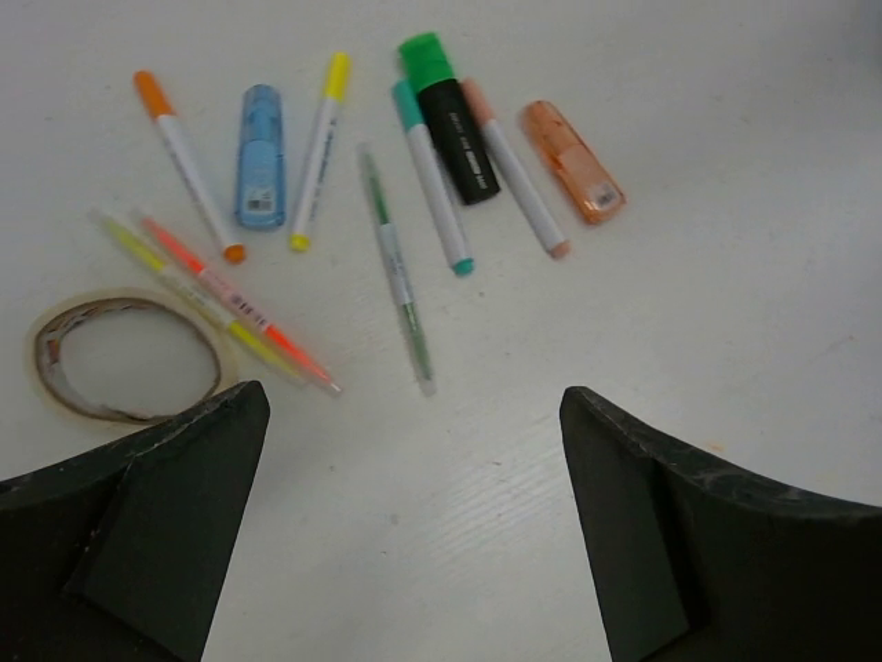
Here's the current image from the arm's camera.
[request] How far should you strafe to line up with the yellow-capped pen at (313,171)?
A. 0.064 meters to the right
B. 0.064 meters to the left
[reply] B. 0.064 meters to the left
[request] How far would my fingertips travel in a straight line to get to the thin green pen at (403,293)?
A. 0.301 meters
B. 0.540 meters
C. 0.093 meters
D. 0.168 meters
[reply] D. 0.168 meters
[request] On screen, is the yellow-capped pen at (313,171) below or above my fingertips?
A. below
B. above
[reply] B. above
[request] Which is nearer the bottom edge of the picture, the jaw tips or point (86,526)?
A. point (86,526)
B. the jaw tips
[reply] A. point (86,526)
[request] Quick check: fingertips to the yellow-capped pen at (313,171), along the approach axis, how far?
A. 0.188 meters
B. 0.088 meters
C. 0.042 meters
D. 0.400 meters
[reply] A. 0.188 meters
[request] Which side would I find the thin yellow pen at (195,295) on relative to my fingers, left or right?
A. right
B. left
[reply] B. left
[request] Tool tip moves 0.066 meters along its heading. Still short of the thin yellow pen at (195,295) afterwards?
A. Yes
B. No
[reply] A. Yes
